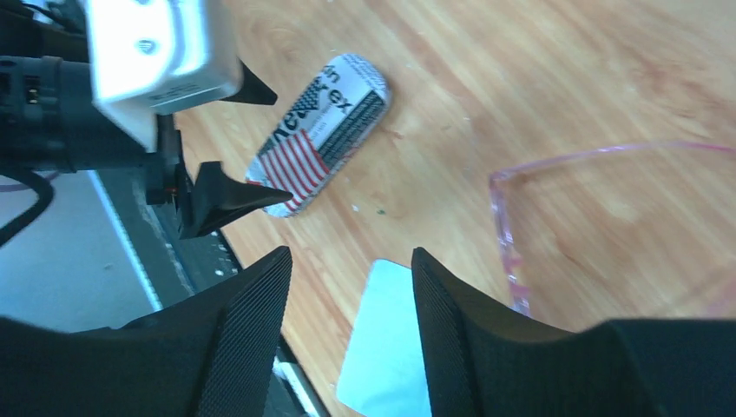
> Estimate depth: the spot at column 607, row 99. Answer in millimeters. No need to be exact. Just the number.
256
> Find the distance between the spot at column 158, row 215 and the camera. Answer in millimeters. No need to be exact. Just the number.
433
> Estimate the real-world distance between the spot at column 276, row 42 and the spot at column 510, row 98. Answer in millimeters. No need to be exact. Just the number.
232
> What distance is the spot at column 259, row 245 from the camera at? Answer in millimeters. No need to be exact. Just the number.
377
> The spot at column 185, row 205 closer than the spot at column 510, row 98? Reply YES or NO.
YES
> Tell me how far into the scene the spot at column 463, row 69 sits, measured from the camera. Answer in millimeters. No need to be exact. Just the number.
296
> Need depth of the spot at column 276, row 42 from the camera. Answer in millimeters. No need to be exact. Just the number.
370
